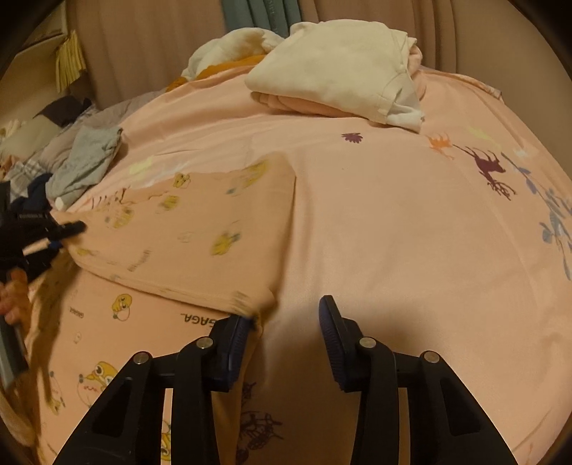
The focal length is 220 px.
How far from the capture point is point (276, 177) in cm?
18.5

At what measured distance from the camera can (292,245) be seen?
148mm

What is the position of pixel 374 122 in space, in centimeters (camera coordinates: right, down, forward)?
(12.6, -17.2, 25.6)

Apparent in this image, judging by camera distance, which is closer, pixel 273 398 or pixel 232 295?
pixel 273 398

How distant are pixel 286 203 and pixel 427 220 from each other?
10.9 cm

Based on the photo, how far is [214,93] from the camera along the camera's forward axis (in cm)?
37.1

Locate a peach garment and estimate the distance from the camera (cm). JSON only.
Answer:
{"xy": [214, 222], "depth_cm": 16.8}

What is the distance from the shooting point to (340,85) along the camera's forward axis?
0.806 ft

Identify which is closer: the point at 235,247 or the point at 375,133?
the point at 235,247

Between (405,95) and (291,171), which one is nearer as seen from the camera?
(291,171)

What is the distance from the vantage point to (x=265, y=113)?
354 mm

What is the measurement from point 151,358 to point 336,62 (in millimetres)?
384

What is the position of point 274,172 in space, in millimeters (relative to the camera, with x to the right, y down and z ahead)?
(-9, -65, 189)

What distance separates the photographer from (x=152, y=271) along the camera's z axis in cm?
14.6

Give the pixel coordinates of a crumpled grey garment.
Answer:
[85,161]

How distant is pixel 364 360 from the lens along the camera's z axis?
7.1 cm

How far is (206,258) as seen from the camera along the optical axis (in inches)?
5.66

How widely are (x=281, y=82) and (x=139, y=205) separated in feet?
0.91

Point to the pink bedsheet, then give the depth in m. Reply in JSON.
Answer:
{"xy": [393, 214], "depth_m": 0.150}

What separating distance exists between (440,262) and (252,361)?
12.9 centimetres
